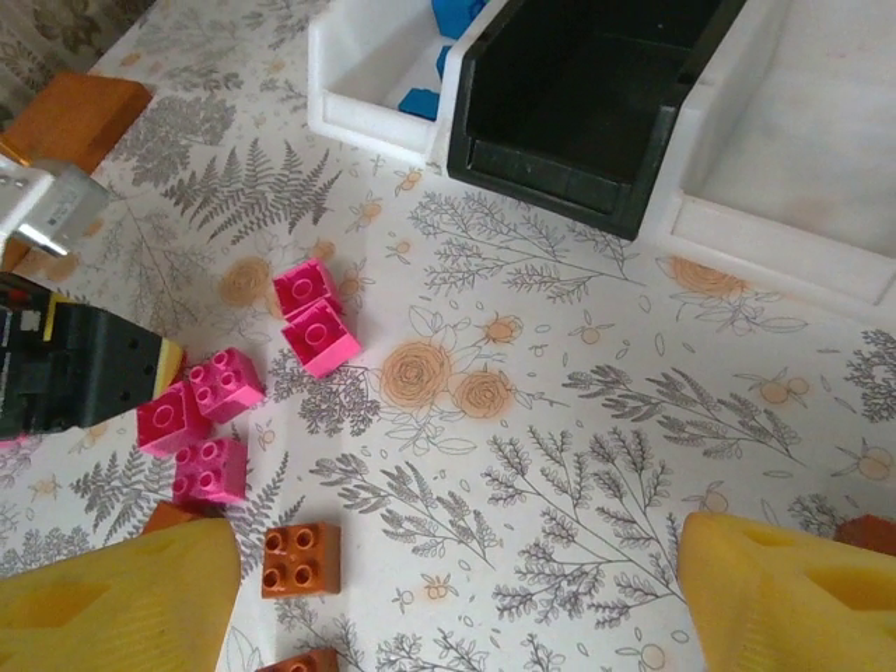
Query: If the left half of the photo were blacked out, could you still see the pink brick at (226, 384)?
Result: no
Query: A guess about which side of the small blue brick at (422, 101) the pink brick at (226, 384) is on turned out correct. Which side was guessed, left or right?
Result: left
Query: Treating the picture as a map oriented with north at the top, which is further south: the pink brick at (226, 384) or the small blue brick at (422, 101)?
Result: the pink brick
